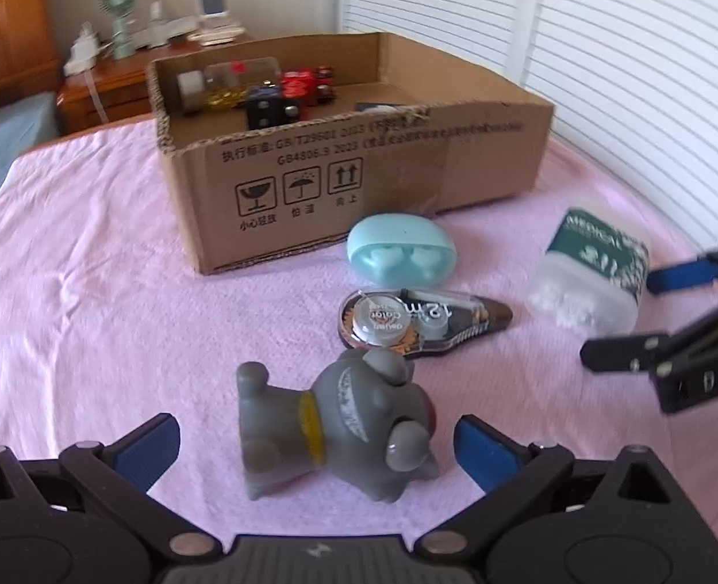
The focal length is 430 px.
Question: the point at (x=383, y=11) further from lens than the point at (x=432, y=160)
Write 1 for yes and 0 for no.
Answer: 1

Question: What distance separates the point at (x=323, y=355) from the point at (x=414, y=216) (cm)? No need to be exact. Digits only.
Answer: 10

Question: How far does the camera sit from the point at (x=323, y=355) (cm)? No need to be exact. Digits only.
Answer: 19

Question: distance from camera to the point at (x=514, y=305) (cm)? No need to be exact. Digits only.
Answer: 22

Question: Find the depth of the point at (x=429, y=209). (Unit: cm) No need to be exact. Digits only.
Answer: 26

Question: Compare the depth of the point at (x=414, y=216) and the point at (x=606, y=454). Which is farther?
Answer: point at (x=414, y=216)

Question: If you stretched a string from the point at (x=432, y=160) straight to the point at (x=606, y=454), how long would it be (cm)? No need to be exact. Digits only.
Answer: 18

